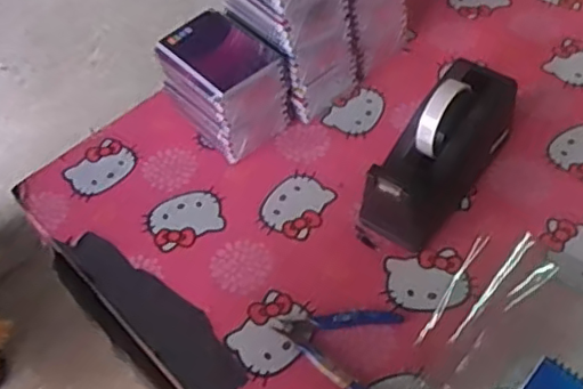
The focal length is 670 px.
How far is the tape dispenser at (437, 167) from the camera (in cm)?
71.4
